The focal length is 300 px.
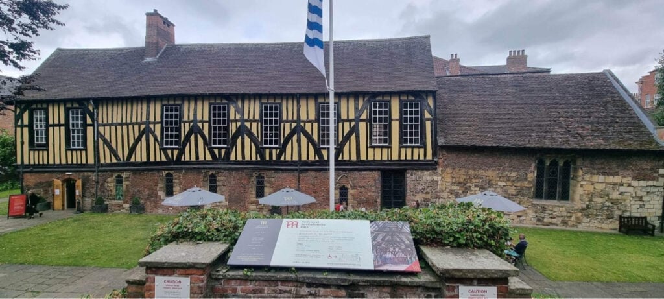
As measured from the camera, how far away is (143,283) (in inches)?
165

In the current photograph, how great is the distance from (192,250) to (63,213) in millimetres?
16927

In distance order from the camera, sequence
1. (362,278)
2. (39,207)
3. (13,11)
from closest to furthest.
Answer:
(362,278) < (13,11) < (39,207)

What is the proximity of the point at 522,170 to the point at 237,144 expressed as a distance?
46.3ft

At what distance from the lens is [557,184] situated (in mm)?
14406

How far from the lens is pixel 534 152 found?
14.3m

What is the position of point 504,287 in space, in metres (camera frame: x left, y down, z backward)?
(-2.14, 1.70, -3.72)

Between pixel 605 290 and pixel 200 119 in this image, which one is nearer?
pixel 605 290

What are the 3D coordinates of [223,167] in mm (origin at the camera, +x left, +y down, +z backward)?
(5594, 902, -15477)

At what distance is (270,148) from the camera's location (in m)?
15.4

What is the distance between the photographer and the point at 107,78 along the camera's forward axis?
1728 centimetres

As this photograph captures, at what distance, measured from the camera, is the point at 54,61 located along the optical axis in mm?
18625

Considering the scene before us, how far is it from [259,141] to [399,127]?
7.12 meters

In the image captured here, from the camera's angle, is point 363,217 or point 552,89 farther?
point 552,89

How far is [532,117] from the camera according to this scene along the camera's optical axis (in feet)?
50.3

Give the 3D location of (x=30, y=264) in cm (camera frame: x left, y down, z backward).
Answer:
(862, 329, -858)

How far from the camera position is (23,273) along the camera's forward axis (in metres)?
7.98

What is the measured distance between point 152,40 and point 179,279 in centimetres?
1894

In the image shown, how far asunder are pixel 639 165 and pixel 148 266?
18823 mm

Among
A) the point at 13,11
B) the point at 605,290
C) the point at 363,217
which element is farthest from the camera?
the point at 13,11

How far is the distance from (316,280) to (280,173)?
11.6m

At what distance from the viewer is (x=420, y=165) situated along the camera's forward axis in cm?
1491

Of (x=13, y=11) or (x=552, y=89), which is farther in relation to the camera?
(x=552, y=89)
